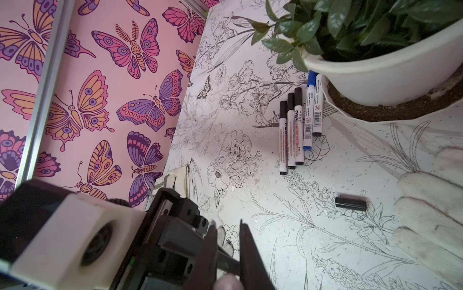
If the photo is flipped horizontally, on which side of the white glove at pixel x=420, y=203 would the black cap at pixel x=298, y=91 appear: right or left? Right
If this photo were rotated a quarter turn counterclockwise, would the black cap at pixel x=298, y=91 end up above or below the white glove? Below
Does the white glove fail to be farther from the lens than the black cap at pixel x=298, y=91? Yes
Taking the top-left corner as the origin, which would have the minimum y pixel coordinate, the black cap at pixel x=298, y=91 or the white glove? The black cap
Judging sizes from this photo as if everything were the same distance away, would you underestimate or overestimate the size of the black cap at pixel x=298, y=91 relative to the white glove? Underestimate
